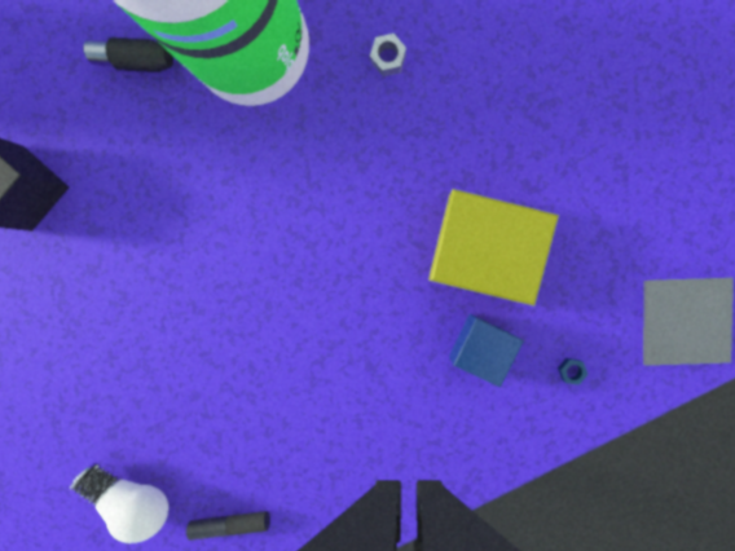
Operator: How far in the gripper's pointing direction does the nut near <577, 377> lie beyond the fingertips?
Robot: Approx. 111 millimetres
Operator: how far do the fingers have to go forward to get to the plug
Robot: Approx. 107 millimetres
Operator: Robot: what's my move to the block near <485, 351> in my own frame, on all axes?
Robot: 38 millimetres to the right, then 25 millimetres up, then 89 millimetres forward
Operator: Sideways, where's the plug compared to the fingertips?
Robot: 139 millimetres to the left
Operator: How far should I advance the hand so its fingertips are level with the battery?
Robot: Approx. 101 millimetres
